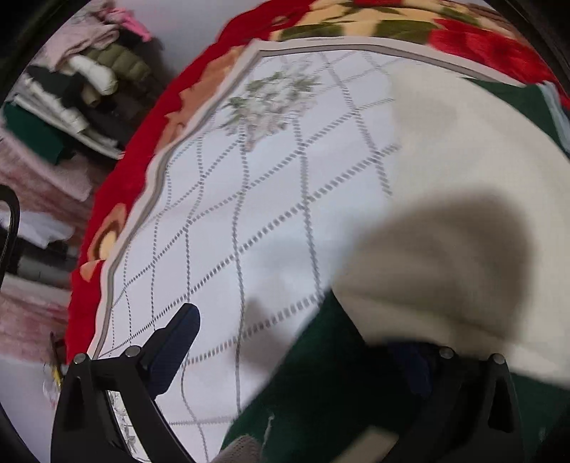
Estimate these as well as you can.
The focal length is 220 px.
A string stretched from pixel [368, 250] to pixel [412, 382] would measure 7.1 centimeters.
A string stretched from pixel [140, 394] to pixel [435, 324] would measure 11.9 centimeters.
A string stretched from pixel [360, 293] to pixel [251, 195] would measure 10.1 centimeters.
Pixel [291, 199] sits 14.1 centimeters from the camera.
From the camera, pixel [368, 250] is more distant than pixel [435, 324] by 3.3 centimeters.
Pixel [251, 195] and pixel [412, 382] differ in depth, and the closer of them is pixel [412, 382].
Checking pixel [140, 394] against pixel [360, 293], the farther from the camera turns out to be pixel [360, 293].
